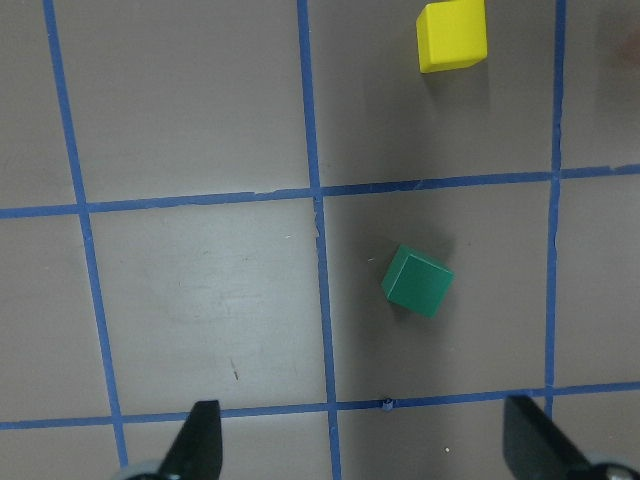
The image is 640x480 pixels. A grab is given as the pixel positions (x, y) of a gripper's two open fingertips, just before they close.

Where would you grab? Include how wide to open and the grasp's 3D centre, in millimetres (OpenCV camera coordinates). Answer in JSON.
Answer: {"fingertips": [[403, 236], [415, 318]], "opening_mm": 86, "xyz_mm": [87, 36, 465]}

